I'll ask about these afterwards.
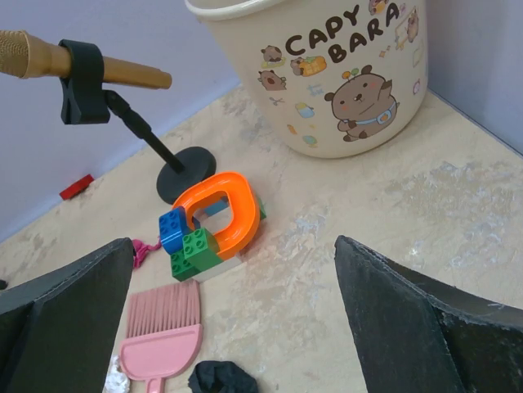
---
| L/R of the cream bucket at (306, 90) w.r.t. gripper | right |
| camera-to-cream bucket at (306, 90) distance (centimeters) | 35.6 |
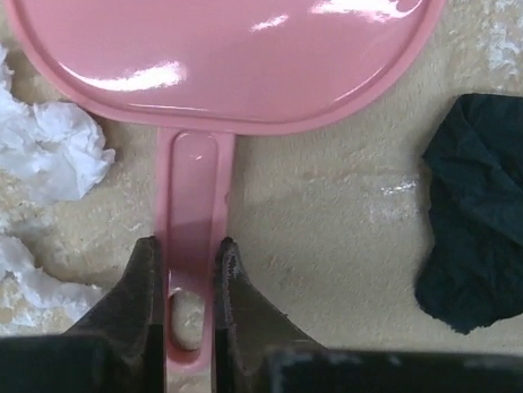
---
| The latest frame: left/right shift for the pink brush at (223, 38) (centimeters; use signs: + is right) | 0.9 |
